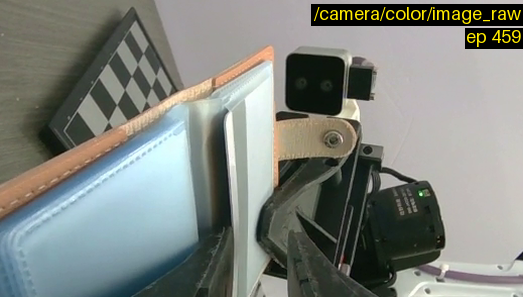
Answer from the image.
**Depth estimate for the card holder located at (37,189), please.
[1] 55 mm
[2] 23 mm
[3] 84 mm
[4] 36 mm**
[3] 84 mm

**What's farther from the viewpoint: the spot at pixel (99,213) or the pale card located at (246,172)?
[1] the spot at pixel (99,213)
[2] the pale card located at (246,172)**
[2] the pale card located at (246,172)

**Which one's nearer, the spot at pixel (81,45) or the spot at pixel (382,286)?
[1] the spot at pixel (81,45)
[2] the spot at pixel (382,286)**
[2] the spot at pixel (382,286)

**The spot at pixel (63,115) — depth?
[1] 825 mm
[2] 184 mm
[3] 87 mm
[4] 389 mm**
[4] 389 mm

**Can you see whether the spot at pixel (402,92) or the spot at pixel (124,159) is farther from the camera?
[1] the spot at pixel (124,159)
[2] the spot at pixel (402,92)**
[2] the spot at pixel (402,92)

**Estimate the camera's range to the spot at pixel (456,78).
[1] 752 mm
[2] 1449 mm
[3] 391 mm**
[1] 752 mm

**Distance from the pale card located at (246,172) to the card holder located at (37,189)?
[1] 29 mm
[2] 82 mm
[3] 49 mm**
[2] 82 mm

